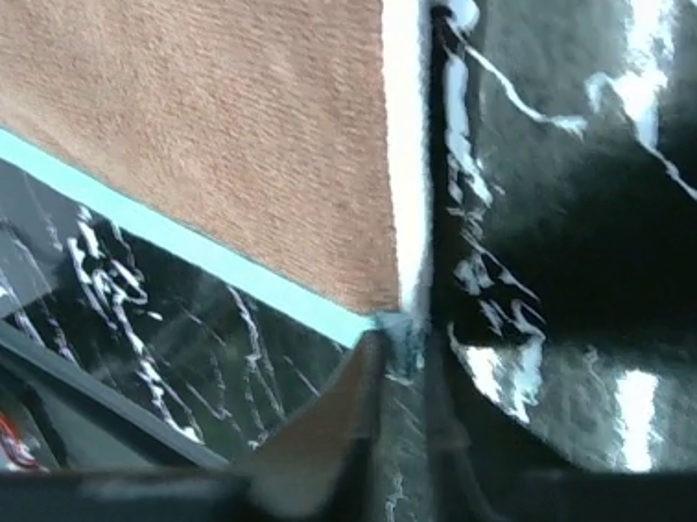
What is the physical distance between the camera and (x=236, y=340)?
0.724 ft

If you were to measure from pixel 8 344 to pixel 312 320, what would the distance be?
1.016ft

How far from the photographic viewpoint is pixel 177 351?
257 mm

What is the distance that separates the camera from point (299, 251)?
164 millimetres

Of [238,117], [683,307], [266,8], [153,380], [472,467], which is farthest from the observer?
[153,380]

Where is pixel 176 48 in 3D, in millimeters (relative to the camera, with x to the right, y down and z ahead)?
(-37, -45, 158)

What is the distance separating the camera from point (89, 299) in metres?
0.291

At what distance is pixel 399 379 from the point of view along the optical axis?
0.547 ft

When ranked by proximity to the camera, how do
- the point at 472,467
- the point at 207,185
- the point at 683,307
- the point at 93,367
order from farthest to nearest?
the point at 93,367 → the point at 207,185 → the point at 683,307 → the point at 472,467

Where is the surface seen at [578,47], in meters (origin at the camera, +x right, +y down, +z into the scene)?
(0.033, -0.031, 0.100)

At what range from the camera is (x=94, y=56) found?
0.182 m

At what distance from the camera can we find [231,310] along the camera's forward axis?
0.701ft

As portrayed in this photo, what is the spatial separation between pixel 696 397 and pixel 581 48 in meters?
0.061

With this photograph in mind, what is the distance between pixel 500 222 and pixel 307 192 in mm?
45

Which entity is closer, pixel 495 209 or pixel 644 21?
pixel 644 21

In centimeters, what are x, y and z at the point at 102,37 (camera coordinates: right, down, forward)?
(-5.8, -5.3, 17.5)

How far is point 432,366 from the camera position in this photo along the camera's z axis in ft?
0.427

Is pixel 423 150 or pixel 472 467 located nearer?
pixel 472 467

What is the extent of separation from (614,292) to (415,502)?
0.339ft

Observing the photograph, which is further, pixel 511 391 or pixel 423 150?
pixel 511 391

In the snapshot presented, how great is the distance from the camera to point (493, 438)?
8.9 cm

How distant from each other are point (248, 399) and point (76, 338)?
12.6cm
